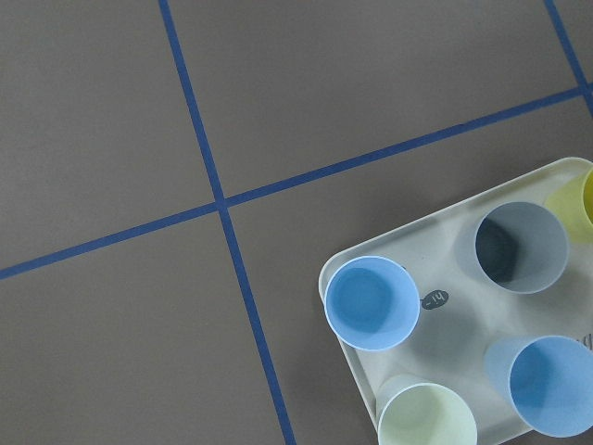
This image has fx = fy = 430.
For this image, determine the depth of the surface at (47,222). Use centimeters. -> 45.4 centimeters
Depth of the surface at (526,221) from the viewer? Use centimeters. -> 38.1 centimeters
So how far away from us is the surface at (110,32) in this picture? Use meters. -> 0.478 meters
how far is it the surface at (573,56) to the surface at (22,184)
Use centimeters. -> 60.3 centimeters
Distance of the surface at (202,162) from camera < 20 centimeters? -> No
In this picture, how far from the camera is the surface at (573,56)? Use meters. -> 0.455 meters
